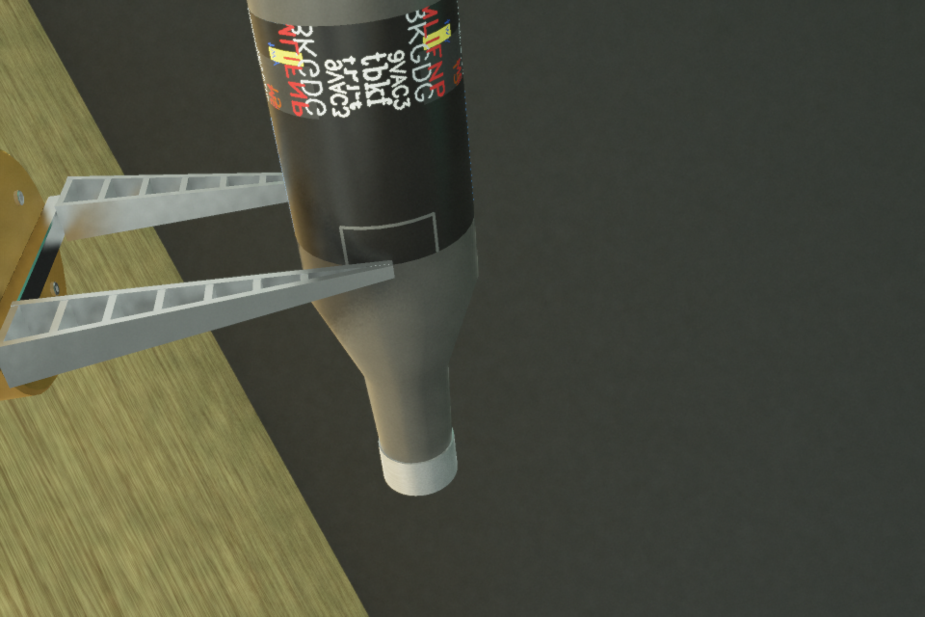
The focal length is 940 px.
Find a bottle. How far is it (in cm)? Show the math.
Location: (381, 199)
Edges: (299, 250), (475, 236)
Apparent span = √((475 - 299)² + (250 - 236)²) = 177 px
Actual span ≈ 5.7 cm
Distance from the camera = focal length × actual span / apparent span = 940 × 5.7 / 177 = 30.3 cm
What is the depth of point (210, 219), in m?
1.459
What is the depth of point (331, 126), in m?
0.263
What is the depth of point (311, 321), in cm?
141.7
